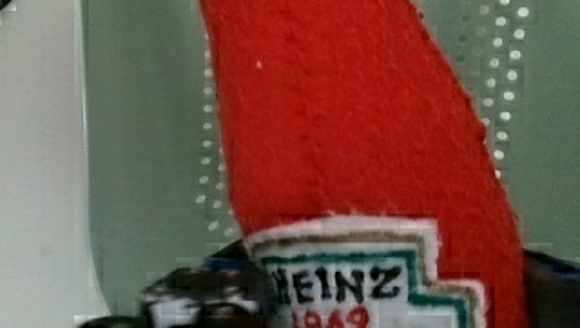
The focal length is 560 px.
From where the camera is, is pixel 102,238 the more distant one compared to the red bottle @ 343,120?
yes
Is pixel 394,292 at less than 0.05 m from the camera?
no
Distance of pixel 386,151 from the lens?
Measured from the camera, pixel 386,151 is 0.135 m away.
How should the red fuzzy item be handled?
Grip it gently around its body, since it looks soft and could be squashed, and avoid pulling on the label.
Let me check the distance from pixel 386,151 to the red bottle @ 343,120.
distance from pixel 386,151 to the red bottle @ 343,120 is roughly 0.013 m
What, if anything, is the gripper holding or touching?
It seems to be holding or touching a red, fuzzy, bottle-shaped object with a Heinz label.
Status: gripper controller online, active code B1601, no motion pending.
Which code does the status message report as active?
B1601
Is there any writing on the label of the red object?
Yes, there is.
